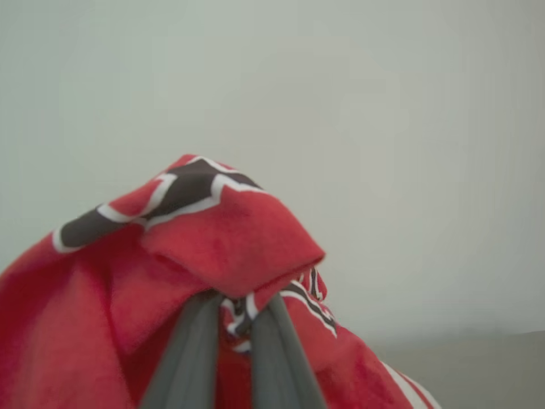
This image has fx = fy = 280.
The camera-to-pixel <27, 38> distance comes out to 38.5 centimetres.
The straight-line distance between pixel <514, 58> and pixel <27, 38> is 87.9 centimetres.
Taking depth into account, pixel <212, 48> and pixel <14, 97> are 32.1 centimetres apart.
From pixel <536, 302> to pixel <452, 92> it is 61.2 centimetres.
